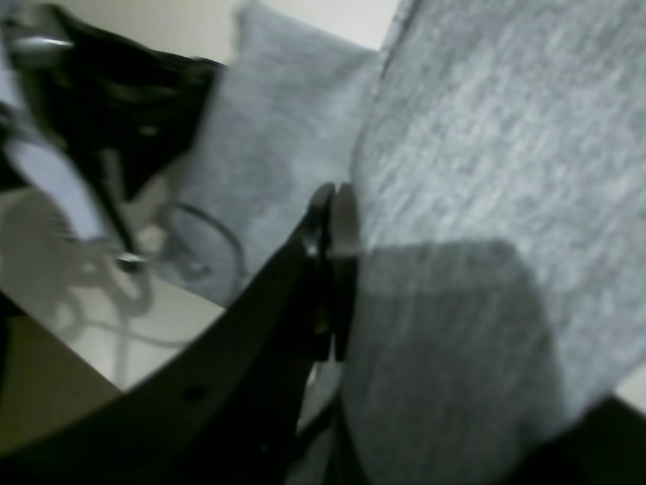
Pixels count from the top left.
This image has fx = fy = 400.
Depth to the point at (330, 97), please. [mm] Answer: 230 millimeters
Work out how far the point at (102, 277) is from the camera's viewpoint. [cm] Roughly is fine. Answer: 29 centimeters
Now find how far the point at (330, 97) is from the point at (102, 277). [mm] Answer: 196 millimeters
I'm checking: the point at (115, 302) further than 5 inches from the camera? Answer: yes
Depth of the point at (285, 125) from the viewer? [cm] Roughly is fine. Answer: 24 centimeters
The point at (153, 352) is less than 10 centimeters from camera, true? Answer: no
